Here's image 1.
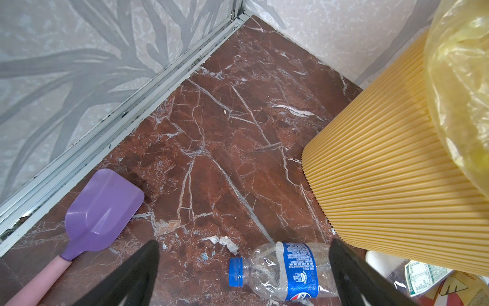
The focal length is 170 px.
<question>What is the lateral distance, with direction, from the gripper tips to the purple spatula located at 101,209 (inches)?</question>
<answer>7.2 inches left</answer>
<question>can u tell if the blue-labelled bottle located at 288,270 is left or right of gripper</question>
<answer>Right</answer>
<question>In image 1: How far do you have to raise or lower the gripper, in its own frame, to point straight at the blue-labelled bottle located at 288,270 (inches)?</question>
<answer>5.4 inches down</answer>
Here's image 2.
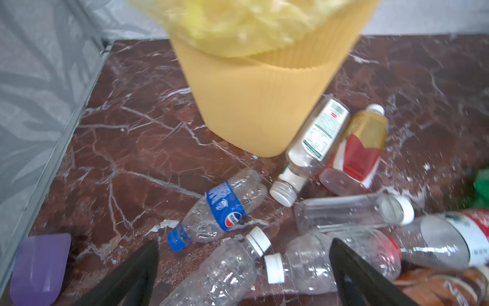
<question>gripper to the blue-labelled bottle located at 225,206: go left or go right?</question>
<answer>Left</answer>
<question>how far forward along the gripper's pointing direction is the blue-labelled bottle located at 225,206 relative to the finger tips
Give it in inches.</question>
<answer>Approx. 5.0 inches</answer>
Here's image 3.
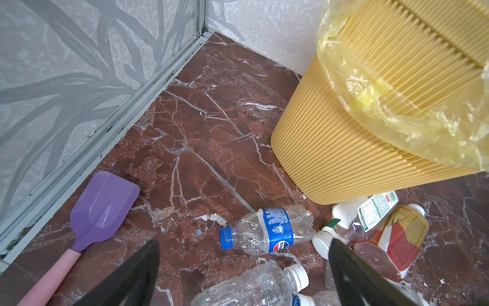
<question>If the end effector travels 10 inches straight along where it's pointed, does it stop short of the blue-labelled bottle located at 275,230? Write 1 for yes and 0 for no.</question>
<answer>0</answer>
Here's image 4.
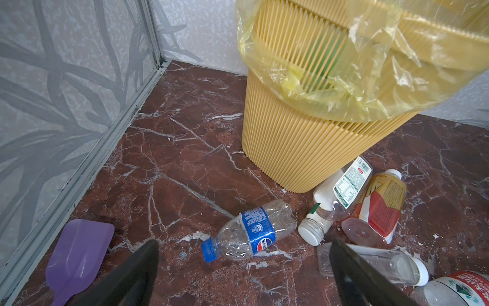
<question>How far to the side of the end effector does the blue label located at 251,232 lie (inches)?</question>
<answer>0.6 inches right</answer>
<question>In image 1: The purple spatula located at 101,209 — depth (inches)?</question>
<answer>Approx. 8.7 inches</answer>
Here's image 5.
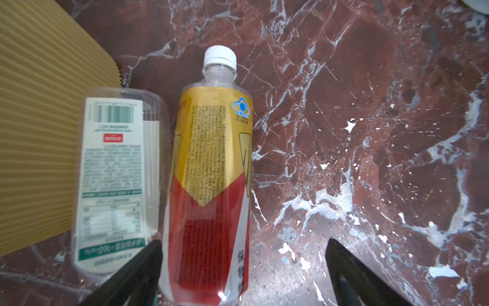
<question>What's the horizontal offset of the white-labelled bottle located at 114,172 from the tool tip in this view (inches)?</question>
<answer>3.7 inches left</answer>
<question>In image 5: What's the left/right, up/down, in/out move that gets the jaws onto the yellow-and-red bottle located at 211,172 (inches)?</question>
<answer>0.8 inches left, 0.9 inches up, 1.5 inches forward</answer>
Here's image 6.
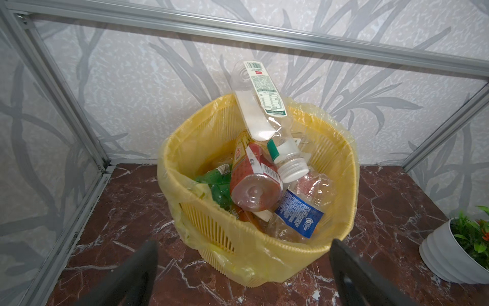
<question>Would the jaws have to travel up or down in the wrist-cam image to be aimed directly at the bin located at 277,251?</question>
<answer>Down</answer>
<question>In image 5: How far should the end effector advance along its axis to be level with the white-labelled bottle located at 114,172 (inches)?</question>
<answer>Approx. 1.8 inches</answer>
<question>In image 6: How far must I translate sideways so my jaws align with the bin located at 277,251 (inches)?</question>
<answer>1.3 inches right</answer>
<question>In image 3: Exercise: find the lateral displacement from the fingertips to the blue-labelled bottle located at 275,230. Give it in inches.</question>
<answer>2.1 inches right</answer>
